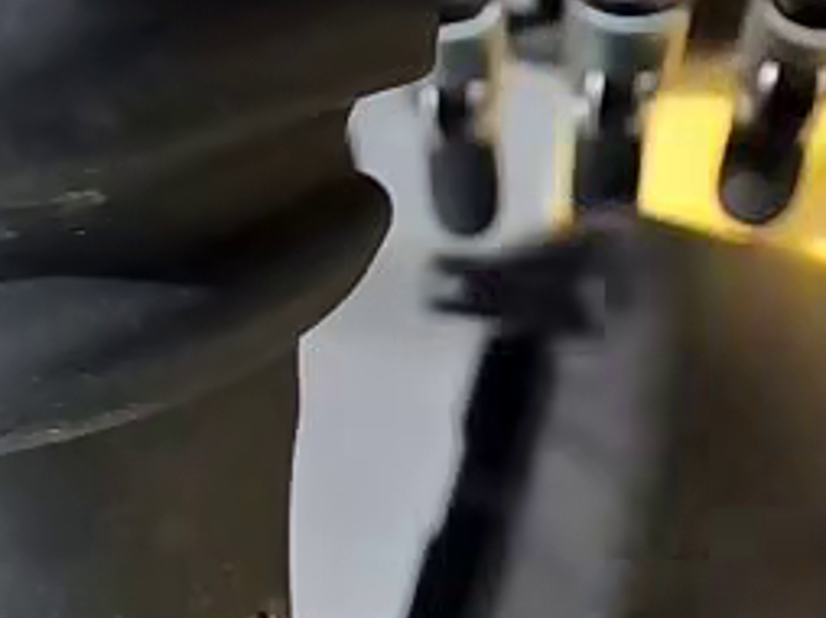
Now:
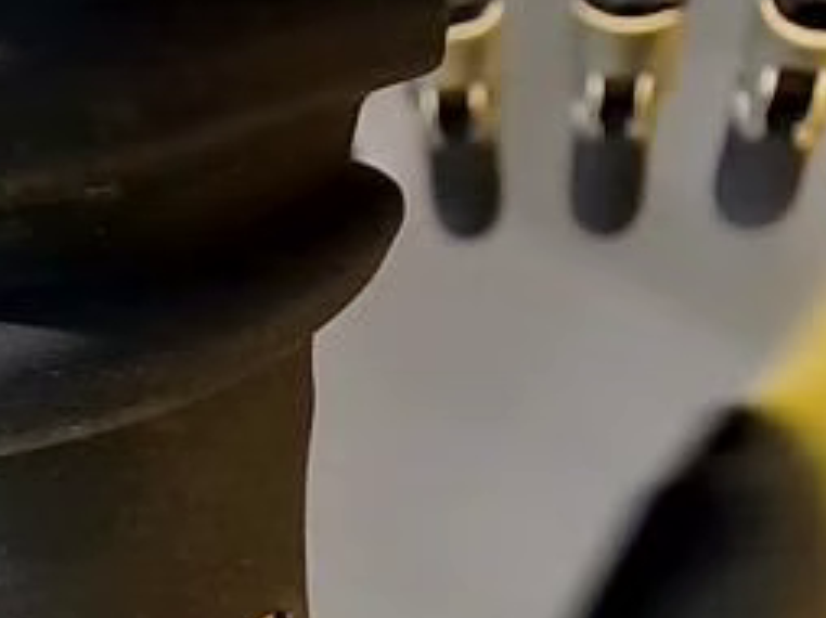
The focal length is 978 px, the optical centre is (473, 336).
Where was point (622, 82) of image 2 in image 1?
on the gripper
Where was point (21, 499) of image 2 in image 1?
on the gripper
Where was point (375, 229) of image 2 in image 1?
on the gripper
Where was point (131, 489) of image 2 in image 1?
on the gripper
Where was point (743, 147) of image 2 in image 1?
on the gripper
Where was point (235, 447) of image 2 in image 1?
on the gripper
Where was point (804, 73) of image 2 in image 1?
on the gripper
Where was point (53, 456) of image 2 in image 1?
on the gripper
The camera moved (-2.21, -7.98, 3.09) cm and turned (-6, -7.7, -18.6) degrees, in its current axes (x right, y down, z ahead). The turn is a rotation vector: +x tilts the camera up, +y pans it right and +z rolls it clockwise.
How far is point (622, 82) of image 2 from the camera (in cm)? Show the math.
In image 1: it moves with the camera, so can't triangulate
Depth ≈ 16.6 cm
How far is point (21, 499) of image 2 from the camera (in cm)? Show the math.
In image 1: it moves with the camera, so can't triangulate
Depth ≈ 6.4 cm
